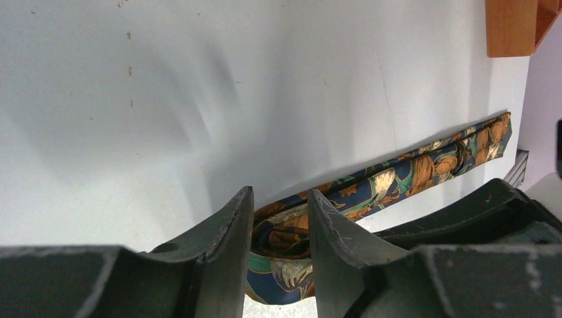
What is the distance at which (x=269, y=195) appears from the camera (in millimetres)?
197

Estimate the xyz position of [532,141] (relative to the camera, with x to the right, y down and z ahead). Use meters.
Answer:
(0.559, -0.041, 0.632)

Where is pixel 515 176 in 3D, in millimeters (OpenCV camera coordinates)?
(524, 38, 635)

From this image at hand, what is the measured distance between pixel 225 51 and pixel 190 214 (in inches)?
3.66

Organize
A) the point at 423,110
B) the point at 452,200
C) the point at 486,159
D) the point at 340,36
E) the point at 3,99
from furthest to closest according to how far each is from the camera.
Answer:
the point at 486,159
the point at 452,200
the point at 423,110
the point at 340,36
the point at 3,99

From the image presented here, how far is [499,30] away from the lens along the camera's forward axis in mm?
354

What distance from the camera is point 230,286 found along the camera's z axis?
89 mm

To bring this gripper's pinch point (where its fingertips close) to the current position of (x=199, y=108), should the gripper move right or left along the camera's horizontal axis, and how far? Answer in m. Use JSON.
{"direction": "left", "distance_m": 0.042}

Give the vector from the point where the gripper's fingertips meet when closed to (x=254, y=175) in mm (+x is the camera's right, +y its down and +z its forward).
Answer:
(-16, -8, 35)

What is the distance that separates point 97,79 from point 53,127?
0.027m

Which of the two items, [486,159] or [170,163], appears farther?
[486,159]

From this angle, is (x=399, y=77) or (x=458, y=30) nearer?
(x=399, y=77)

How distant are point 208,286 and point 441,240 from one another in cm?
15.4

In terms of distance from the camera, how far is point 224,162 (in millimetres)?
169

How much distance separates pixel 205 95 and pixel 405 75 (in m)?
0.203

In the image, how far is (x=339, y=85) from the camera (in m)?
0.216

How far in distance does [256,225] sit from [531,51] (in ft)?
1.319

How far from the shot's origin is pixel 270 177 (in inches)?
7.62

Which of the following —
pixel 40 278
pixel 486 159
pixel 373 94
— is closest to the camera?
pixel 40 278

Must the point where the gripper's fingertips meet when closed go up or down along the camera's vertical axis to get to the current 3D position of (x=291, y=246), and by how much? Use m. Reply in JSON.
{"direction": "down", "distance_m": 0.037}

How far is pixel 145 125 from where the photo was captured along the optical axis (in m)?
0.137

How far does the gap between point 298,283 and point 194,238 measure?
0.108 metres

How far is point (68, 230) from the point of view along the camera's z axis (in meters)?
0.127

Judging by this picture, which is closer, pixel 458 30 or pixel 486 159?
pixel 458 30

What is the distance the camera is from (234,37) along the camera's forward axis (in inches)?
6.13

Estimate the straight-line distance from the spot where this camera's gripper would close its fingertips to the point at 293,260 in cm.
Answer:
4.4

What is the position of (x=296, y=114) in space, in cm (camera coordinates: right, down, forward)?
(0.9, -3.1, 19.6)
